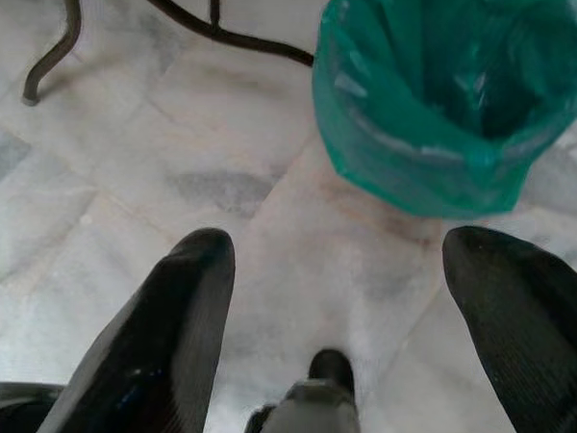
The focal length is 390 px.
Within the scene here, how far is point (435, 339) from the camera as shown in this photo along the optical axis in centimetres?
61.1

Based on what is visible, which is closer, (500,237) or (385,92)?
(500,237)

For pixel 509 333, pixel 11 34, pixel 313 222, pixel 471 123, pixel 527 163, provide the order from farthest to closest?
1. pixel 11 34
2. pixel 313 222
3. pixel 471 123
4. pixel 527 163
5. pixel 509 333

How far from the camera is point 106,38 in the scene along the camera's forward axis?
2.709ft

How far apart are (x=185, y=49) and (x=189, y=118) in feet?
0.520

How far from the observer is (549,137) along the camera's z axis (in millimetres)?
383

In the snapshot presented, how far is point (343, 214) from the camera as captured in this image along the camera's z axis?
26.35 inches

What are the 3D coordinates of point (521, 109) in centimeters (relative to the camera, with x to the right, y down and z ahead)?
(29.2, -13.4, 48.2)

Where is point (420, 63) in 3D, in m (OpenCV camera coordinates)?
(0.174, -0.201, 0.507)

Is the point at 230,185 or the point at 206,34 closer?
the point at 206,34

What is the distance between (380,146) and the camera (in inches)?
16.34

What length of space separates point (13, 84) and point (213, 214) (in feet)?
1.819

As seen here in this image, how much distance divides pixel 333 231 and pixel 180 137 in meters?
0.342

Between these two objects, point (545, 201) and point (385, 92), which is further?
point (545, 201)

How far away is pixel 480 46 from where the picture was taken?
510 mm

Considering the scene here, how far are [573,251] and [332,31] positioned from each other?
0.522 meters

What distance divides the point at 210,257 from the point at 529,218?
0.697 metres

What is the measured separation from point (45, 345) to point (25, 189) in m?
0.307

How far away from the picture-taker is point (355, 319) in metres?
0.629

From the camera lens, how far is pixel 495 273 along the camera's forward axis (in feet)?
0.250

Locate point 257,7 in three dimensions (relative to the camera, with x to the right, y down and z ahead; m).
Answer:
(-0.064, -0.428, 0.789)

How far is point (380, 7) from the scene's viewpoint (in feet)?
1.481

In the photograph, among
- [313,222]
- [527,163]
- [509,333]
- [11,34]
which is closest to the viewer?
[509,333]
